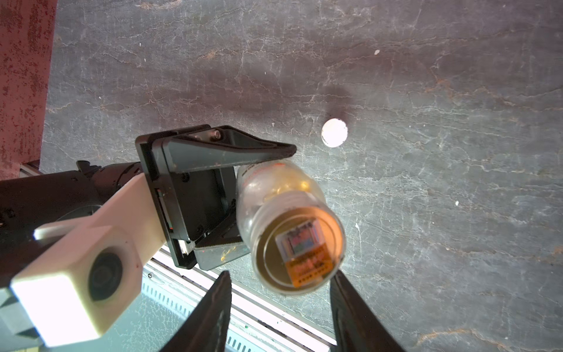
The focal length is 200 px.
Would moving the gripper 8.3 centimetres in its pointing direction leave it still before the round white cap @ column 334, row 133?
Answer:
Yes
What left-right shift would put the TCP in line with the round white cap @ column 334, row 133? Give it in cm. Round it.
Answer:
About 7 centimetres right.
